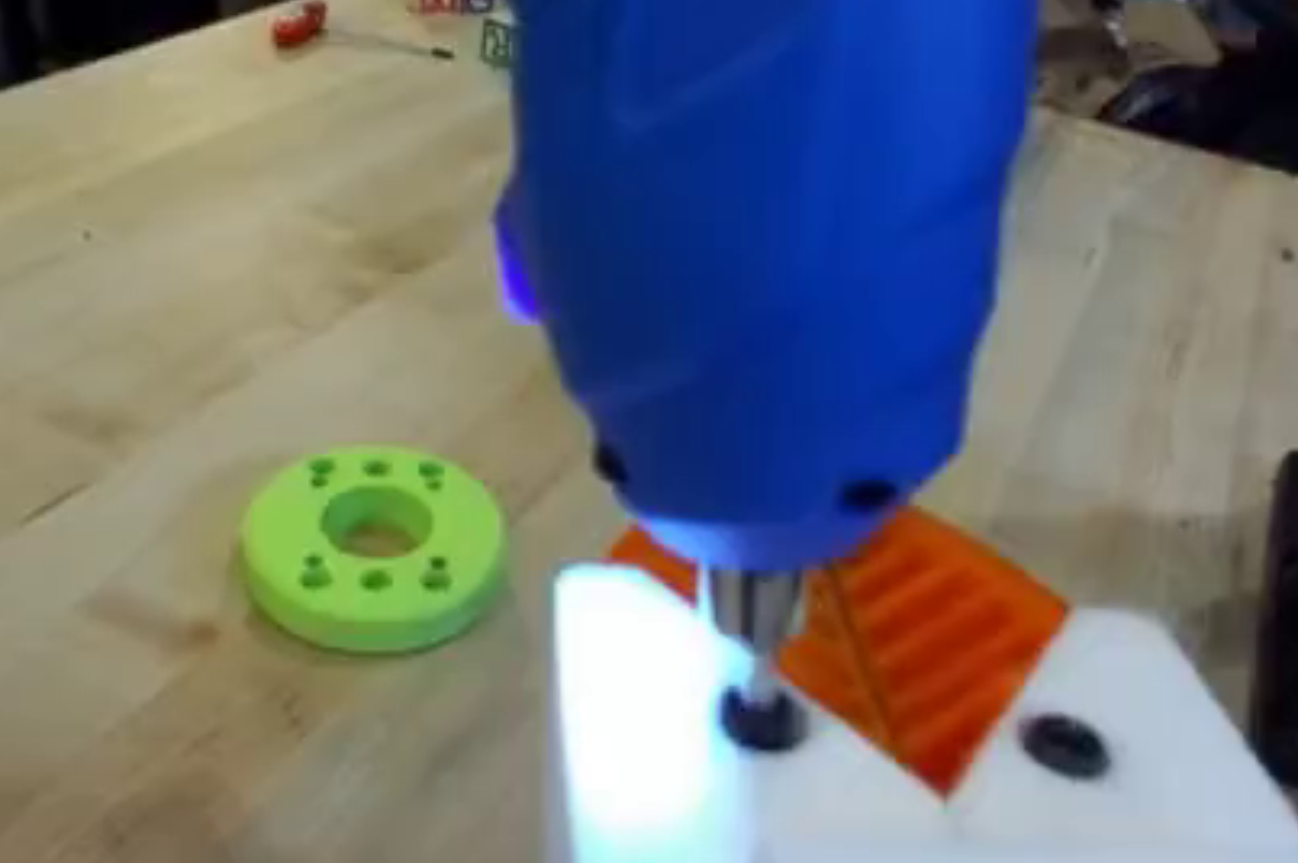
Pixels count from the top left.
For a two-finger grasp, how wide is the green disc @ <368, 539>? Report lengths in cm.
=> roughly 8.6 cm
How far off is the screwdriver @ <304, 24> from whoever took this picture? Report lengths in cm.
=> About 83.1 cm from the camera.
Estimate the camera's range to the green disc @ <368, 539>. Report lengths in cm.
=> The depth is 41.6 cm.
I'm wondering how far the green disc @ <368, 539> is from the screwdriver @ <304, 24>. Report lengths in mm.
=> Around 535 mm.
